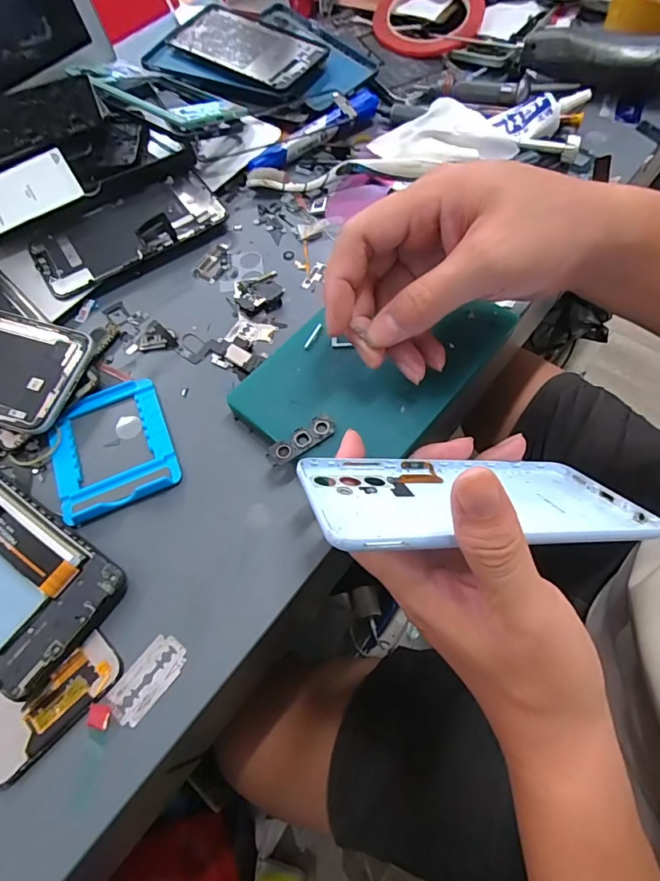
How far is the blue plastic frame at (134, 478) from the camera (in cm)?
29.1
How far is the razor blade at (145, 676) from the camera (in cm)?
23.5
